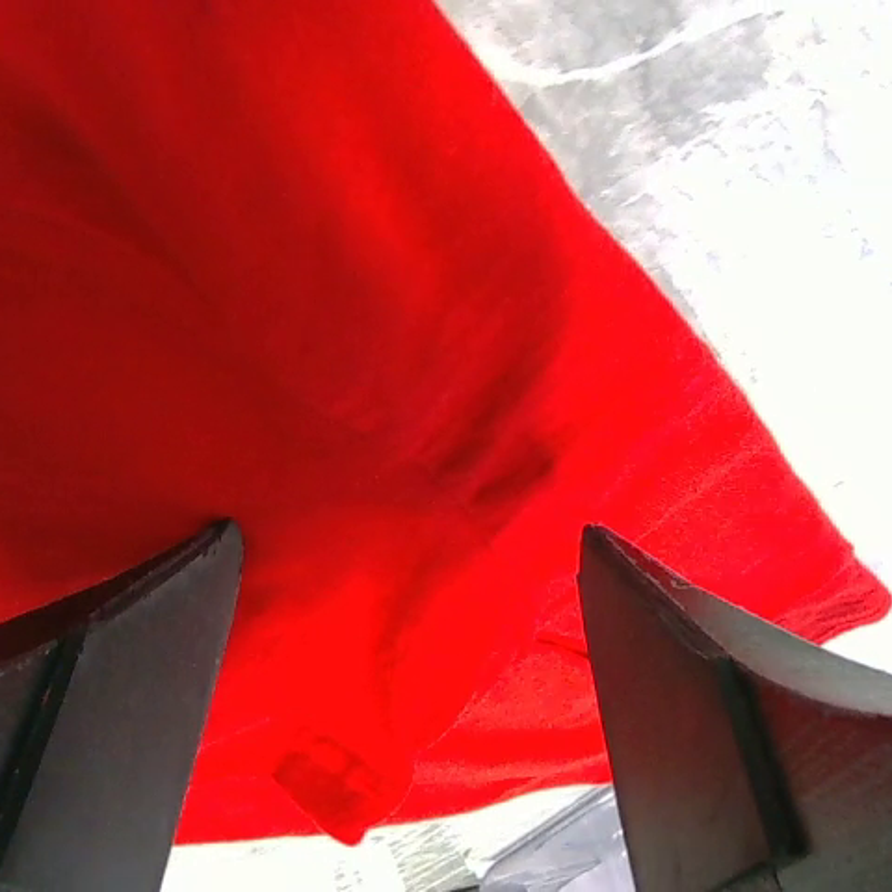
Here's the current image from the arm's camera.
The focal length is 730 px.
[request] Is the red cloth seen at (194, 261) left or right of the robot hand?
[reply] Left
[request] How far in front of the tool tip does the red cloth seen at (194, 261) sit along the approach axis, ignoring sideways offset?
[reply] 10 millimeters
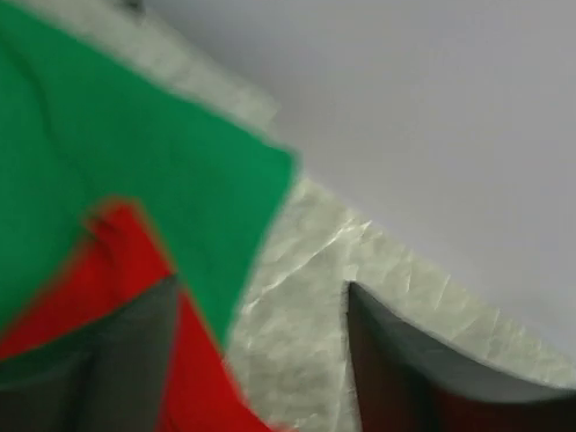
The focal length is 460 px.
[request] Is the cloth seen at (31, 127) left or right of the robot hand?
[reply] Left
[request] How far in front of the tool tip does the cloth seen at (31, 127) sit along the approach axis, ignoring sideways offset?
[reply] 116 millimeters
